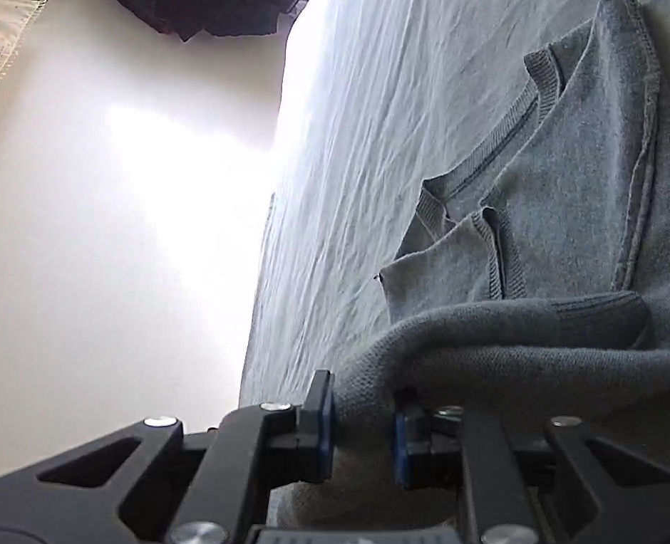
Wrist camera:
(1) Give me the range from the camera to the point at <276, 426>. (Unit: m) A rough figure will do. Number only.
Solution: 0.10
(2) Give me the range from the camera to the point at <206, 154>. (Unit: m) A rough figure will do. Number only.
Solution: 2.24
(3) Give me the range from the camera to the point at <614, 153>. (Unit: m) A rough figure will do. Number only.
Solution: 0.22
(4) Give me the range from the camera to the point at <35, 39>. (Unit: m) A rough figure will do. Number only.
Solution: 2.16
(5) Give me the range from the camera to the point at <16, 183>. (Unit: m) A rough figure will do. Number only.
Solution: 1.90
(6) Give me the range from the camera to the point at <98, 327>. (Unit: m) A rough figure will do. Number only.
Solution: 1.82
